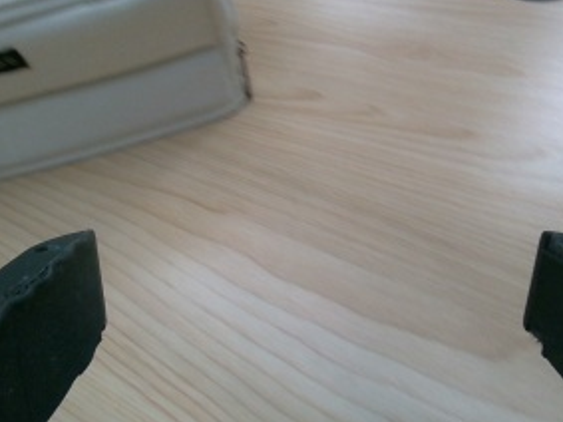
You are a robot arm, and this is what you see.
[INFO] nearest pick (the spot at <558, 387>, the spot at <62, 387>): spot at <62, 387>
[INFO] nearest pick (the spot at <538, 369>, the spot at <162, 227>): spot at <538, 369>
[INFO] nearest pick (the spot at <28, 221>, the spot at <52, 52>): spot at <52, 52>
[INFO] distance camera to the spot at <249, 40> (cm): 30
